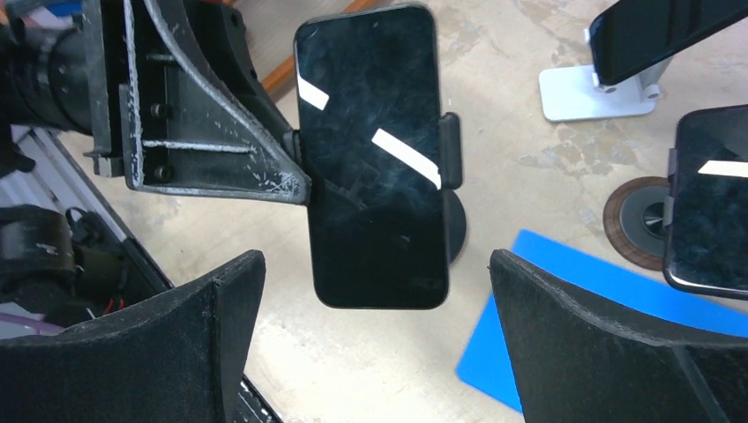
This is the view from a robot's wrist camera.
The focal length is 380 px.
[request] Pushing it away from the image centre, which direction does the black phone near <707, 228> go: right or left?
[reply] right
[request] Which way should the camera pan to bring the white stand near <578, 100> to the middle of the frame: left or right?
[reply] right
